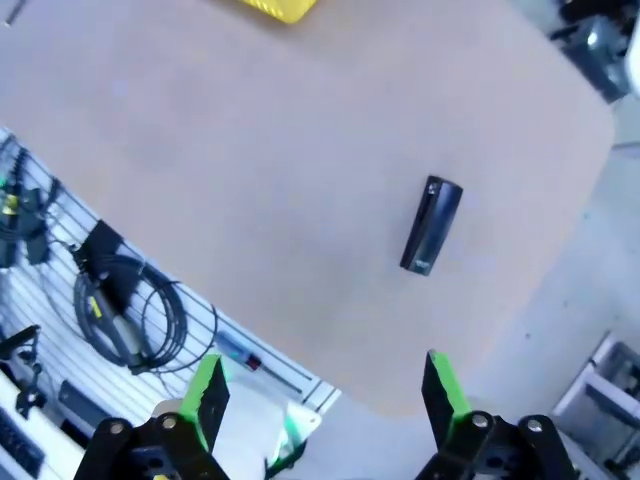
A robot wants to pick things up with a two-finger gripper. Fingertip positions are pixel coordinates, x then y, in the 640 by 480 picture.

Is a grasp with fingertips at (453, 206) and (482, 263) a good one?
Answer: No

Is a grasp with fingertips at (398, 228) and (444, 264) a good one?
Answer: Yes

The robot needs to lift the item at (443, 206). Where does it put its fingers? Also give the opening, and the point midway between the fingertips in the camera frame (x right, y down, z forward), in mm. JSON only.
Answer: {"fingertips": [[397, 227], [462, 220]], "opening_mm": 82, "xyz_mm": [131, -28, 415]}

